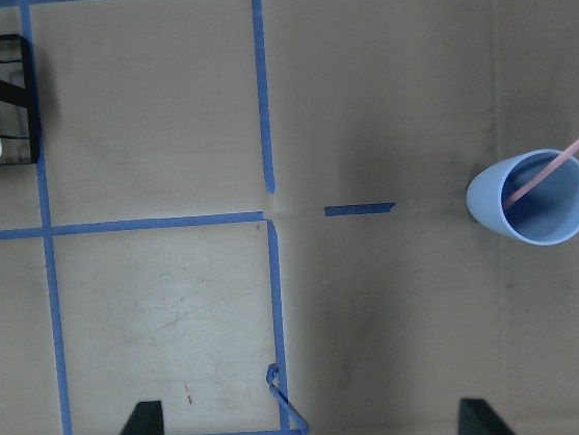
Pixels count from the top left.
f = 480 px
range point (465, 187) to point (173, 179) (centimeters)	30.4
range to point (143, 316) (centimeters)	51.1
estimated depth of point (154, 288) (centimeters)	50.9
camera-to-point (126, 400) distance (centimeters)	51.6
depth at point (515, 64) (centimeters)	49.5
point (465, 187) depth from viewpoint (centimeters)	50.3
sensor-to-point (412, 293) distance (centimeters)	50.9
